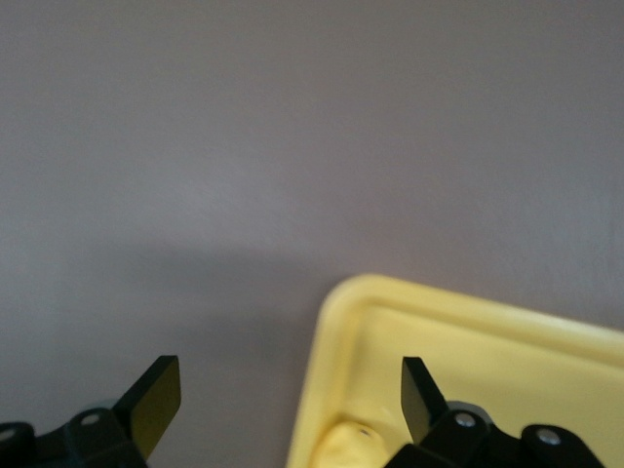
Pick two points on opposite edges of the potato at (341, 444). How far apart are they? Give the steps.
Physical size ≈ 4.8 cm
Edges: (317, 444), (385, 444)
Size in pixels = 385 − 317 = 68 px
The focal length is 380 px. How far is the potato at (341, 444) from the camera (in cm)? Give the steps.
Distance from the camera = focal length × physical size ÷ size in pixels = 380 × 4.8 ÷ 68 = 26.8 cm
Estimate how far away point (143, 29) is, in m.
0.356
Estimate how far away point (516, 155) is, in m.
0.255
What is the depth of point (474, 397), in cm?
25.5
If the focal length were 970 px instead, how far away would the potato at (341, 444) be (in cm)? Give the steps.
Distance from the camera = focal length × physical size ÷ size in pixels = 970 × 4.8 ÷ 68 = 68.5 cm
